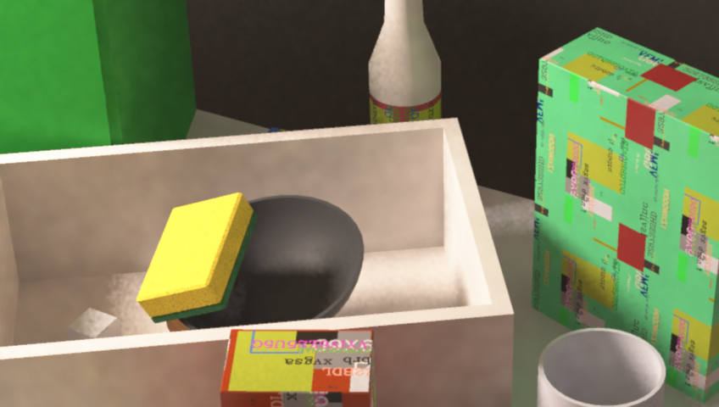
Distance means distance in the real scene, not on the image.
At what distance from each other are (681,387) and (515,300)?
16.5 cm

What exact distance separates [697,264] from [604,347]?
8.8 centimetres

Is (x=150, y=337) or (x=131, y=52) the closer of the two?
(x=150, y=337)

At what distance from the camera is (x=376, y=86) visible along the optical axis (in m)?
1.43

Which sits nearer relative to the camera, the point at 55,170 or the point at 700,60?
the point at 55,170

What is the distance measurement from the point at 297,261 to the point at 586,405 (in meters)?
0.29

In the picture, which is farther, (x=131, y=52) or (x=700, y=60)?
(x=700, y=60)

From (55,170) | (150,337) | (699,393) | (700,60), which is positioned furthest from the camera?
(700,60)

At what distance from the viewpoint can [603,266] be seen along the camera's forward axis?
4.263ft

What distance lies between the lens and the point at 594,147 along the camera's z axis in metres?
1.25

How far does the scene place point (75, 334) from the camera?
1330 mm

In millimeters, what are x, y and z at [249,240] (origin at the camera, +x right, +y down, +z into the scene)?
(-86, 29, 1358)

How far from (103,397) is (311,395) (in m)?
0.19

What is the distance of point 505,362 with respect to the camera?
1.21 m

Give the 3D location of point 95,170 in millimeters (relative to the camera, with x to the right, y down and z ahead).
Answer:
(-210, -26, 1376)

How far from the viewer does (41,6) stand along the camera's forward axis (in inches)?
51.87

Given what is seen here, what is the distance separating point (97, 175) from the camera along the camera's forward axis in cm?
137.9

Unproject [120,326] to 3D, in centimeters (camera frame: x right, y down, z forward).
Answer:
(-19.0, 9.8, 137.6)

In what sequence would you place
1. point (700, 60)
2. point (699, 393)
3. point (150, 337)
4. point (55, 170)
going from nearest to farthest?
point (150, 337)
point (699, 393)
point (55, 170)
point (700, 60)

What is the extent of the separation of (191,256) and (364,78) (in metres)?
0.64

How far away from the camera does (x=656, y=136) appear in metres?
1.20

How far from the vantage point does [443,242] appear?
1451mm

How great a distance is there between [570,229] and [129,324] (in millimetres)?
358
